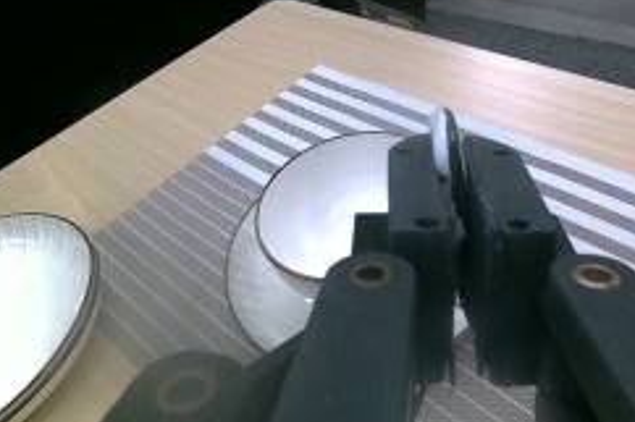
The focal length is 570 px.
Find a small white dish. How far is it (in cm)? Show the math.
Location: (326, 187)
Edge pixels: (270, 260), (381, 134)
Size in pixels = √((381 − 270)² + (260 − 134)²) = 168 px
Actual size ≈ 10.6 cm
Depth = focal length × actual size ÷ size in pixels = 570 × 10.6 ÷ 168 = 36.0 cm
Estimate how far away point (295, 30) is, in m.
0.646
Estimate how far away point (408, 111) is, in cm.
50.4
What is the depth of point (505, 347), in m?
0.081
